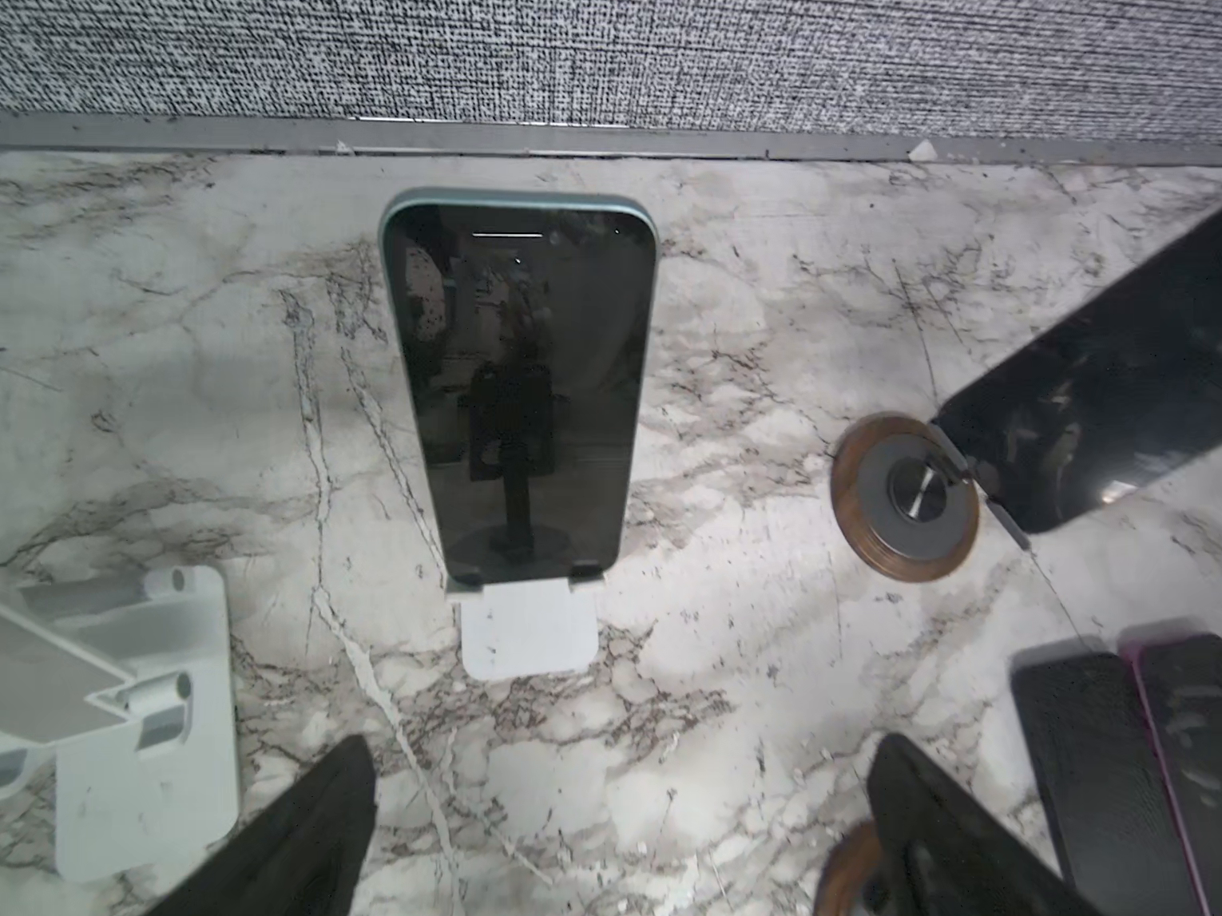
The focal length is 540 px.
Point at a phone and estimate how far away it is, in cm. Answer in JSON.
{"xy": [520, 276], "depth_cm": 13.9}
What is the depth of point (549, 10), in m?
0.309
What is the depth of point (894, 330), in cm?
34.7
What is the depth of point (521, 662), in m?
0.255
